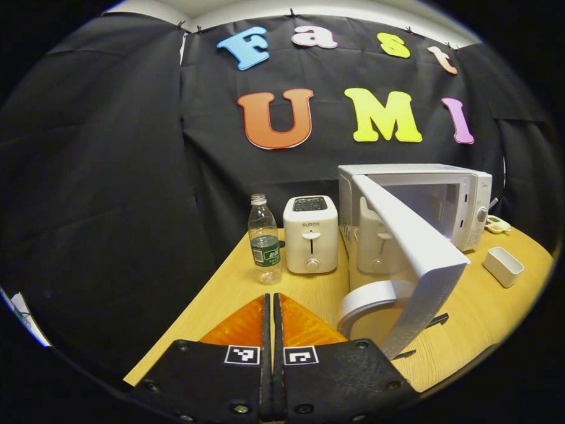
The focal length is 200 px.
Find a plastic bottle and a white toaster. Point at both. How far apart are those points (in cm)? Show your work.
Plastic bottle: at (263, 234), depth ≈ 37.5 cm
White toaster: at (310, 212), depth ≈ 41.3 cm
Gap in the image plane ≈ 10.7 cm
Depth gap = 41.3 − 37.5 = 3.8 cm
Straight-line distance = √(gap in the image plane² + depth gap²) = √(10.7² + 3.8²) = 11.4 cm
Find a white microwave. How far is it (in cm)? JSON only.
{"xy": [404, 237], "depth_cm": 10.7}
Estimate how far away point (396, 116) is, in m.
0.675
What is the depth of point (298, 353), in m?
0.062
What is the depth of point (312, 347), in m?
0.065
